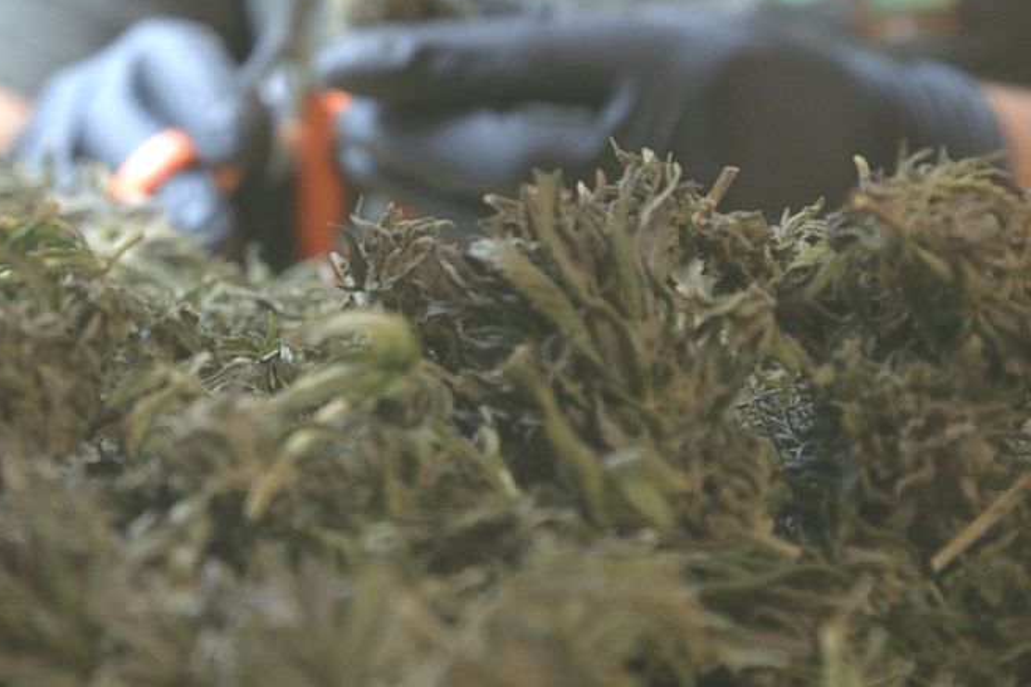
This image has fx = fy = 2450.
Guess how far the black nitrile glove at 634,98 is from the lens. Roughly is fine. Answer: Maybe 0.70 metres.
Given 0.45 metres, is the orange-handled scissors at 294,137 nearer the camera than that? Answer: No
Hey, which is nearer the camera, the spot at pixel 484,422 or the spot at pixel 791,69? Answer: The spot at pixel 484,422, I think.
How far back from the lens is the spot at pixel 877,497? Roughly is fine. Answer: Somewhere near 0.40 metres.
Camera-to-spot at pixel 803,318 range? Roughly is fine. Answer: I'd estimate 0.40 metres.
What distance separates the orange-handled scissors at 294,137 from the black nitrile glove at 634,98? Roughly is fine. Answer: Looks like 0.12 metres.
